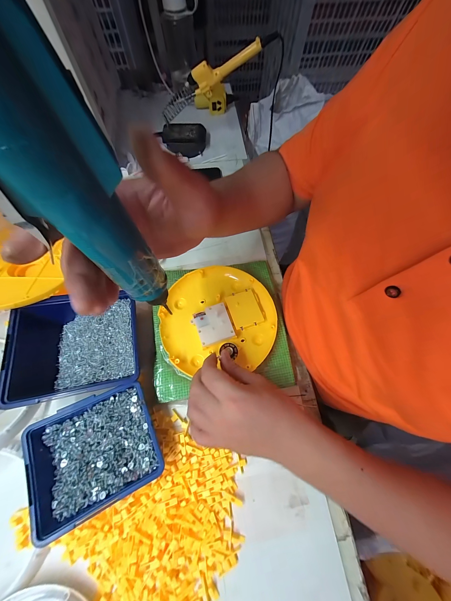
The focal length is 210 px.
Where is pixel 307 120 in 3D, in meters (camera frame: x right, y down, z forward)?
(0.254, -0.555, 0.642)

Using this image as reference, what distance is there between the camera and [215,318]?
324 mm

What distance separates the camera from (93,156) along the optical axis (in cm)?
7.9

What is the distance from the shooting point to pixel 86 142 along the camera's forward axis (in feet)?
0.244

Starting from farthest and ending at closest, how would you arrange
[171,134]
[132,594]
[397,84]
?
[171,134] → [132,594] → [397,84]

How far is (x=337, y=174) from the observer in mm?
243

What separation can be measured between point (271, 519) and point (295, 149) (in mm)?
497

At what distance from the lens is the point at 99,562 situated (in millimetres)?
254

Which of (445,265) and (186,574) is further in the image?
(186,574)

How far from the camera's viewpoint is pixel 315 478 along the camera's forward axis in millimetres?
213

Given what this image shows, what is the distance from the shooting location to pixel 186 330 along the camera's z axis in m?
0.347

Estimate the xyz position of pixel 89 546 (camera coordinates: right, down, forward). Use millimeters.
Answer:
(-166, 299, 254)

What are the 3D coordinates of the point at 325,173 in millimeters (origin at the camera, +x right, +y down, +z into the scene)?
(125, -157, 259)

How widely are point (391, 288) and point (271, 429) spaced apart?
0.574ft

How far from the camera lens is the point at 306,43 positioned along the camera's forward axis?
1118mm

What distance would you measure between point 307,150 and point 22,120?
1.000ft

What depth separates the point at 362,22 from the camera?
3.556 ft

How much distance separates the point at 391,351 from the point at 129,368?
0.319 m

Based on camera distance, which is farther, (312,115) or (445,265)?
(312,115)

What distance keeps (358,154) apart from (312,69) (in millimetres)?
1632

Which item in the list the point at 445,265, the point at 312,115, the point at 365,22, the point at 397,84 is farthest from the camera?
the point at 365,22

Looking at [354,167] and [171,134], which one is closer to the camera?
[354,167]

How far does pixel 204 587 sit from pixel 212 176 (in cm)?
70.2
